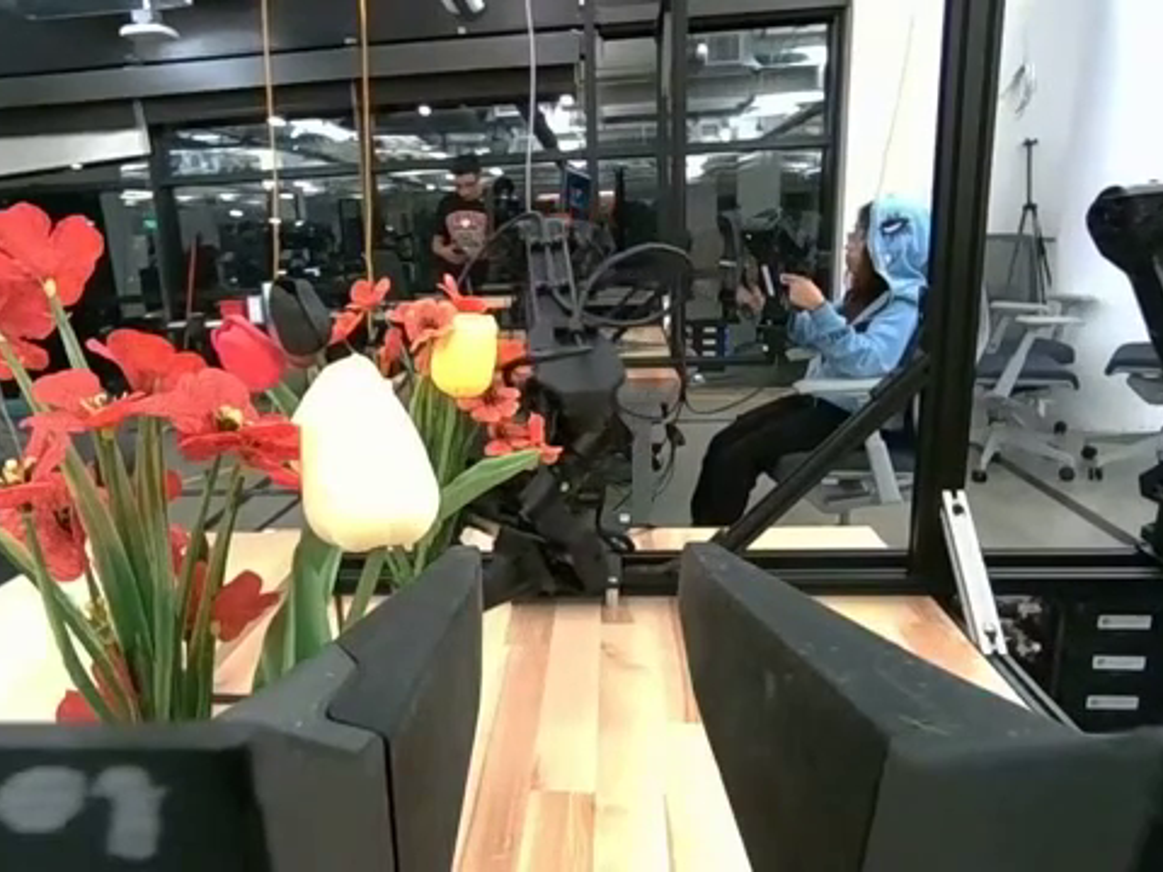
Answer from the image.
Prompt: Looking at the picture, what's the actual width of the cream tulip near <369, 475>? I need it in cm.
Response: About 3.2 cm, judging by the image.

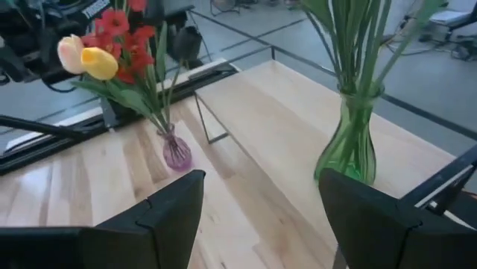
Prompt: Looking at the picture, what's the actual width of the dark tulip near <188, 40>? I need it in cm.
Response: About 3.4 cm, judging by the image.

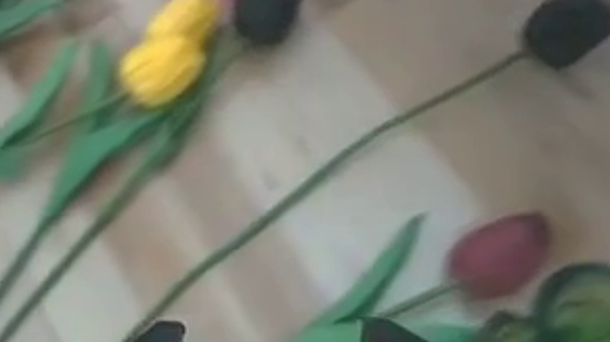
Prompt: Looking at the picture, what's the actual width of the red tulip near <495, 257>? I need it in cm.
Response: About 3.5 cm, judging by the image.

